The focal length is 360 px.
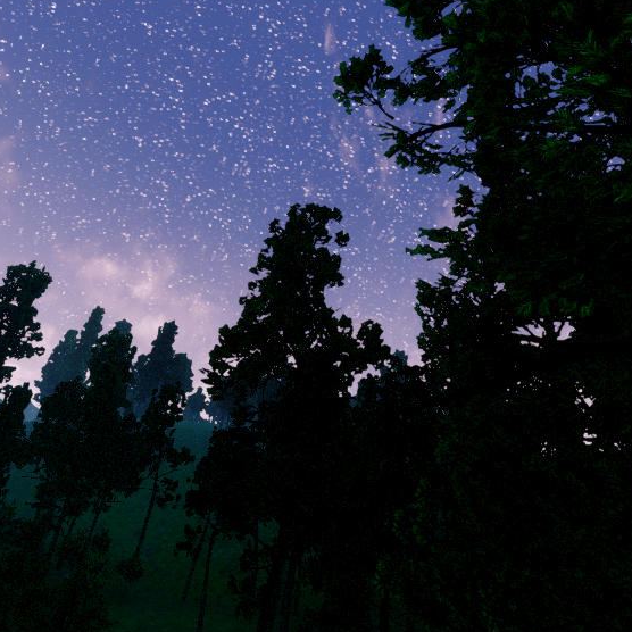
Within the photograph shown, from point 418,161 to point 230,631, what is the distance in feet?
194

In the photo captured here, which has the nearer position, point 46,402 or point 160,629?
point 160,629

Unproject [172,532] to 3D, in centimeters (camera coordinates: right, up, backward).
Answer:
(-2922, -4331, -7501)

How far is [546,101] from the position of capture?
7359 millimetres

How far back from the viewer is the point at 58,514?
7863 cm

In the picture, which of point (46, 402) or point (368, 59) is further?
point (46, 402)

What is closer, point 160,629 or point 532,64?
point 532,64

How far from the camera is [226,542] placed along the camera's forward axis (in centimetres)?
7289

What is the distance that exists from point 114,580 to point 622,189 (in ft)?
252

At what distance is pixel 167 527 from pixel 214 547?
12.8m

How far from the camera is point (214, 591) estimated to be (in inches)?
2353

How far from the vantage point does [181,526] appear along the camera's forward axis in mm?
77627

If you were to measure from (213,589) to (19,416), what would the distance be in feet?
155

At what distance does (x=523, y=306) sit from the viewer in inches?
233

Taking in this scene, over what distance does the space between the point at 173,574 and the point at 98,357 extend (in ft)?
145

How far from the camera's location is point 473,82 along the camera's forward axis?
622 centimetres

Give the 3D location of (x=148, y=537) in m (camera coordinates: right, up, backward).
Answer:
(-33.84, -43.97, -74.44)

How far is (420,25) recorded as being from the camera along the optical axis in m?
9.57

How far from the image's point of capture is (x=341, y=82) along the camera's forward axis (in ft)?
35.2

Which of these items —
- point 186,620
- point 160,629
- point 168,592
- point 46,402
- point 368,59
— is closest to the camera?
point 368,59

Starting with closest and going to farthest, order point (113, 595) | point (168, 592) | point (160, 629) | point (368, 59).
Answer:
point (368, 59) < point (160, 629) < point (113, 595) < point (168, 592)

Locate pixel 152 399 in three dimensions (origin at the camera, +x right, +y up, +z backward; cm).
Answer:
(-3014, -1501, -6683)

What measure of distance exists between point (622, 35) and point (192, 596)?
7365 cm
